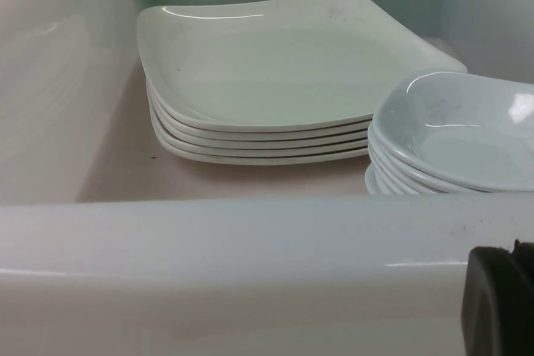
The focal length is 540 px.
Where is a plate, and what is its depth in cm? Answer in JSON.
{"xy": [287, 65], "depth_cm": 48.9}
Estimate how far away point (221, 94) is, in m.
0.437
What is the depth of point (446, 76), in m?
0.367
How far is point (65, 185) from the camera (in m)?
0.362
